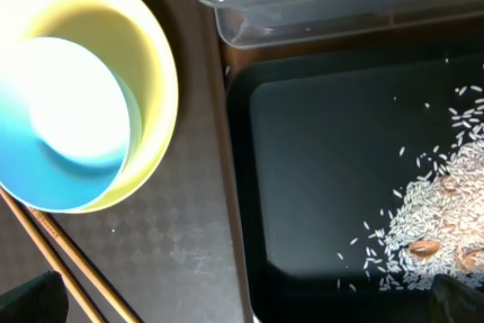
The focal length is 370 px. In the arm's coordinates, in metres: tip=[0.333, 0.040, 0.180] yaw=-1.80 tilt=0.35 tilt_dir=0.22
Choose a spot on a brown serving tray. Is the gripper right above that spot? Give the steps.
Brown serving tray: pixel (157, 241)
Going straight down, the gripper lands at: (281, 190)
Gap right in the image ~ -0.103 m
Gap up in the image ~ -0.047 m
Image right, in the arm's axes = (cos(yaw), sin(yaw)) = (cos(-1.80), sin(-1.80)) = (-0.227, -0.974)
Image up, in the arm's axes = (-sin(yaw), cos(yaw)) = (0.974, -0.227)
Move = gap right * image right + gap up * image up = -0.103 * (-0.227, -0.974) + (-0.047) * (0.974, -0.227) = (-0.022, 0.111) m
New position = tip + move = (0.333, 0.040) + (-0.022, 0.111) = (0.311, 0.151) m
Length of the move = sqrt((-0.022)**2 + 0.111**2) = 0.113 m
Lined up (within 0.02 m)? 0.113 >= 0.02, so no
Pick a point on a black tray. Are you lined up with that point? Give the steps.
Black tray: pixel (326, 109)
Going straight down, the gripper lands at: (281, 190)
Gap right in the image ~ 0.032 m
Gap up in the image ~ 0.061 m
Image right, in the arm's axes = (cos(yaw), sin(yaw)) = (cos(-1.80), sin(-1.80)) = (-0.227, -0.974)
Image up, in the arm's axes = (-sin(yaw), cos(yaw)) = (0.974, -0.227)
Move = gap right * image right + gap up * image up = 0.032 * (-0.227, -0.974) + 0.061 * (0.974, -0.227) = (0.052, -0.045) m
New position = tip + move = (0.333, 0.040) + (0.052, -0.045) = (0.385, -0.005) m
Length of the move = sqrt(0.052**2 + (-0.045)**2) = 0.069 m
Lined up (within 0.02 m)? 0.069 >= 0.02, so no
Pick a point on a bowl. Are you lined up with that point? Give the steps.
Bowl: pixel (77, 6)
Going straight down, the gripper lands at: (281, 190)
Gap right in the image ~ -0.161 m
Gap up in the image ~ 0.141 m
Image right, in the arm's axes = (cos(yaw), sin(yaw)) = (cos(-1.80), sin(-1.80)) = (-0.227, -0.974)
Image up, in the arm's axes = (-sin(yaw), cos(yaw)) = (0.974, -0.227)
Move = gap right * image right + gap up * image up = -0.161 * (-0.227, -0.974) + 0.141 * (0.974, -0.227) = (0.174, 0.125) m
New position = tip + move = (0.333, 0.040) + (0.174, 0.125) = (0.507, 0.165) m
Length of the move = sqrt(0.174**2 + 0.125**2) = 0.214 m
Lined up (within 0.02 m)? 0.214 >= 0.02, so no
